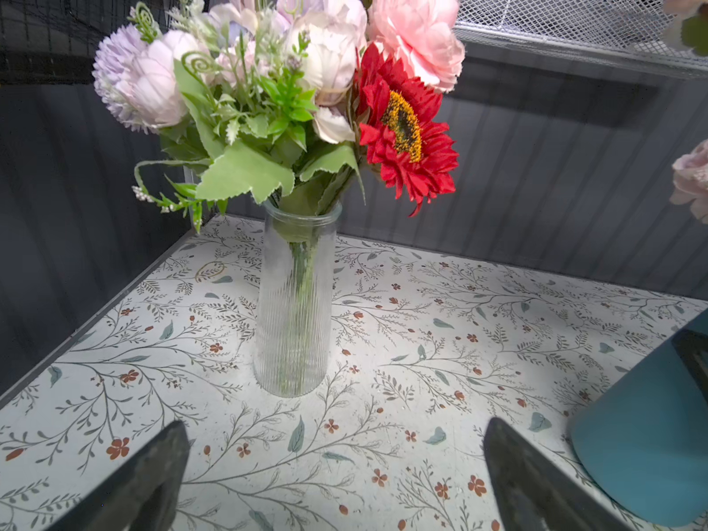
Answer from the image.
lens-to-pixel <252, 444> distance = 279 millimetres.
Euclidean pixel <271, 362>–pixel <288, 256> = 118 millimetres.
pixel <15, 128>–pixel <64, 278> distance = 170 millimetres.
